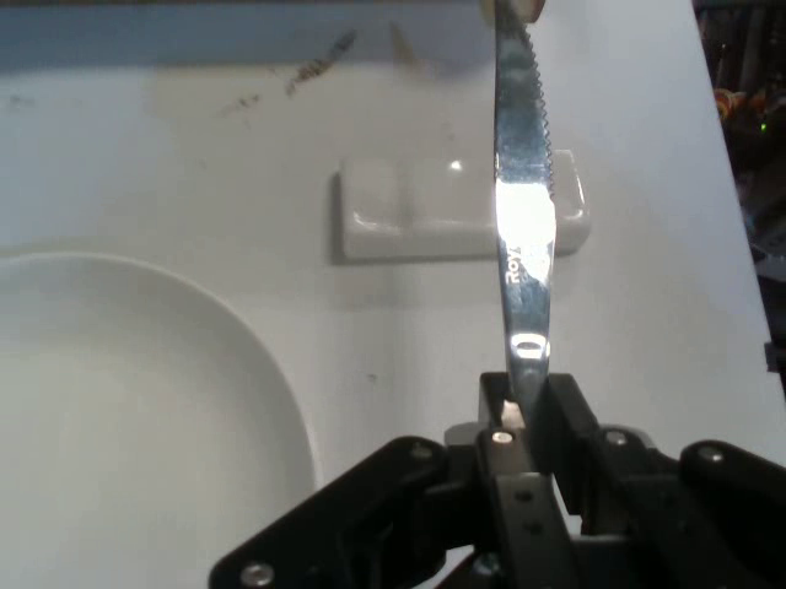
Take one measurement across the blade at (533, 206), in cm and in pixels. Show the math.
Physical size ≈ 1.4 cm
Edges: (495, 206), (554, 206)
Size in pixels = 554 - 495 = 59 px
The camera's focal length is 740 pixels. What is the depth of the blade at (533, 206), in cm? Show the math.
Depth = focal length · physical size / size in pixels = 740 · 1.4 / 59 = 17.6 cm
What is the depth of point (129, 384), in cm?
27.5
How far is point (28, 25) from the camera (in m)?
0.333
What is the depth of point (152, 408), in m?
0.272
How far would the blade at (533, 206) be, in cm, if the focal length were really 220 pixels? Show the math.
Depth = focal length · physical size / size in pixels = 220 · 1.4 / 59 = 5.2 cm
